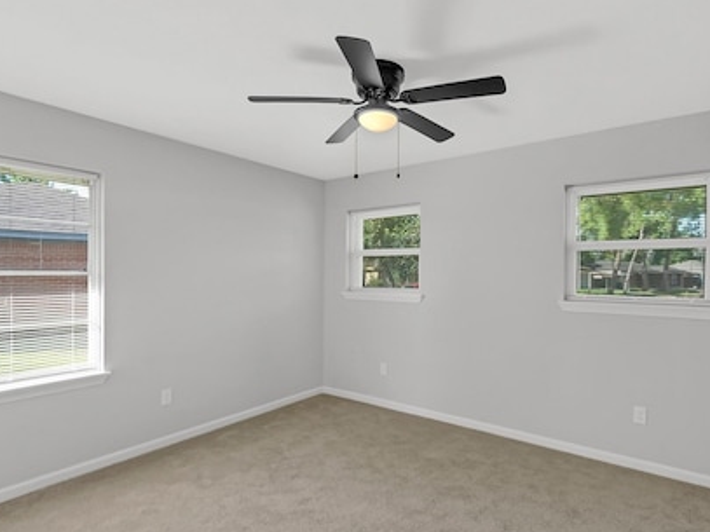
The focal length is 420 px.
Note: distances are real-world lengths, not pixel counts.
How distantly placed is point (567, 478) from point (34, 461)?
3465mm

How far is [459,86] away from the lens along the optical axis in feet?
6.06

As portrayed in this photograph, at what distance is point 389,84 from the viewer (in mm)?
2083

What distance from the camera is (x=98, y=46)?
219cm

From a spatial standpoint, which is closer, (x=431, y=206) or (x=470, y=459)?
(x=470, y=459)

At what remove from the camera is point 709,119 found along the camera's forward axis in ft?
8.44

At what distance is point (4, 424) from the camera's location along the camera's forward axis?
2723mm

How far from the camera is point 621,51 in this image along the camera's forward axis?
1953 mm

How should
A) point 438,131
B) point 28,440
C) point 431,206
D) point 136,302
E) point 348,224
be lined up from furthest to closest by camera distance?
1. point 348,224
2. point 431,206
3. point 136,302
4. point 28,440
5. point 438,131

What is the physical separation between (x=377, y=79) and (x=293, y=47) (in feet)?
1.70

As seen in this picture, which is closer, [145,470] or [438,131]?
[438,131]

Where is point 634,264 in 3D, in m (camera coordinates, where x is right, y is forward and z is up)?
(2.11, 2.96, 0.01)

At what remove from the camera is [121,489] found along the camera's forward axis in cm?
278

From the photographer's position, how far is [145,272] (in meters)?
3.42

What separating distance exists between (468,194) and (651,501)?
102 inches

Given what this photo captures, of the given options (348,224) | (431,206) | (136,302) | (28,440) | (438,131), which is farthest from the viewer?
(348,224)

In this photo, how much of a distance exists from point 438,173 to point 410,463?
2.52m

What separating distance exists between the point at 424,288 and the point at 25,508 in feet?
10.5

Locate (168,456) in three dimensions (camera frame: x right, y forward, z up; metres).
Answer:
(-1.38, 3.27, -1.45)

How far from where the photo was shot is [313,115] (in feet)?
9.64

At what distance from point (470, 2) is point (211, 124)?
213 cm

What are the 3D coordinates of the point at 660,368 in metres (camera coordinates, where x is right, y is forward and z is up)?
(2.14, 2.70, -0.72)

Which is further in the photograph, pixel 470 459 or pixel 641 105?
pixel 470 459
